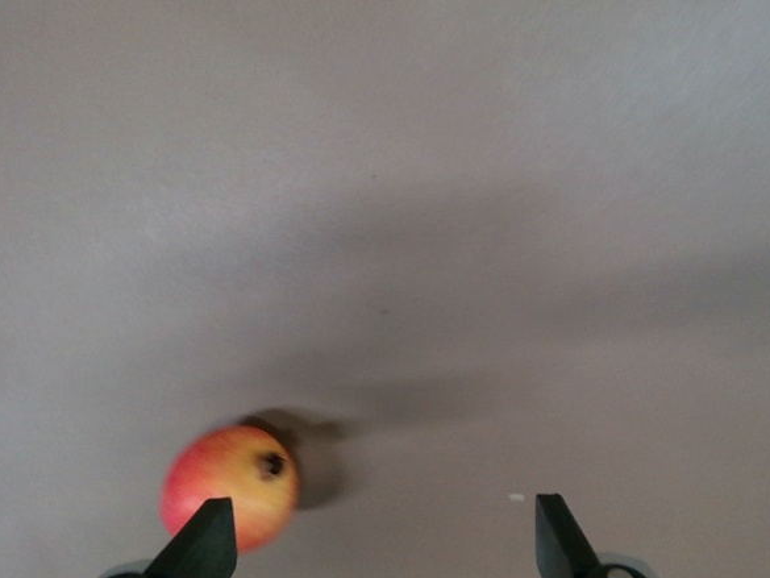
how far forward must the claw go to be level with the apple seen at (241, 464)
12.4 centimetres.
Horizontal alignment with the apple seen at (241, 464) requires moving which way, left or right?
Left.
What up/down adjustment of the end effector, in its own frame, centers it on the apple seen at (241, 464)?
Down: 3.9 centimetres.
